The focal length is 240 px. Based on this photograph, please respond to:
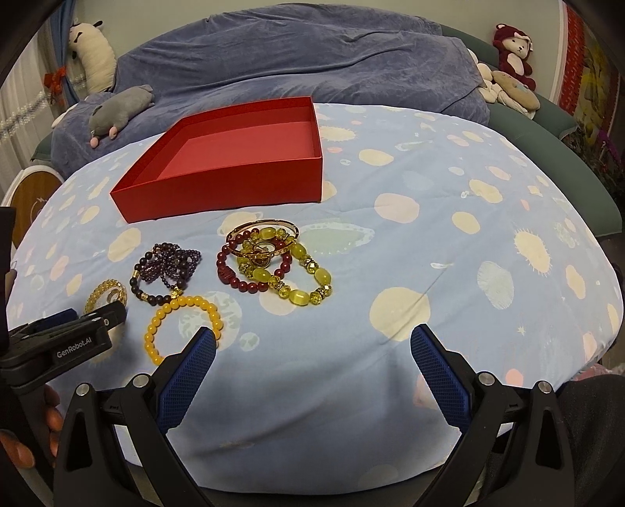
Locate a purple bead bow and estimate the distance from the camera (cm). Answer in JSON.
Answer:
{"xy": [166, 273], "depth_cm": 18.2}

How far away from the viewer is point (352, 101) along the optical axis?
2.579ft

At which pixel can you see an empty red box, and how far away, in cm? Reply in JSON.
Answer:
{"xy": [234, 183], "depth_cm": 21.0}

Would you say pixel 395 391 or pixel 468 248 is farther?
pixel 468 248

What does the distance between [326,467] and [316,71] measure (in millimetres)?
1379

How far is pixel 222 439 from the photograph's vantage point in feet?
0.362

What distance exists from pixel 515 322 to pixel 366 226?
161 millimetres

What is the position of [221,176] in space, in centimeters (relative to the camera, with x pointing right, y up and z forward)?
(-8.5, 7.9, 20.2)

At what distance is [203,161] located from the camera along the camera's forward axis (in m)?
0.308

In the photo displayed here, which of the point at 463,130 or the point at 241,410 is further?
the point at 463,130

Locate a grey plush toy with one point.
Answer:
(117,109)

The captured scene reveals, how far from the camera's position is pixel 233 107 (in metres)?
0.342

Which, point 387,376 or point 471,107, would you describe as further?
point 471,107

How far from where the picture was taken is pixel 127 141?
2.388ft

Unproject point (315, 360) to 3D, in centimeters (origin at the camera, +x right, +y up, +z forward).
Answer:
(0.1, -6.1, 14.3)

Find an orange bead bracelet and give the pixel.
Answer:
[184,324]

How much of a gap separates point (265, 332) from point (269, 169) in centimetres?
13.7

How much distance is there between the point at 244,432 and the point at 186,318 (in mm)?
94

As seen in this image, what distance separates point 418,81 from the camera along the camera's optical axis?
32.00 inches

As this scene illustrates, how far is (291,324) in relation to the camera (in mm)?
160

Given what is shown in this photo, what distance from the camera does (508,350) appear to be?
13.2cm

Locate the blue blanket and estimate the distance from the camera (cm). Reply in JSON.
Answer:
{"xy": [313, 59], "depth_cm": 91.7}
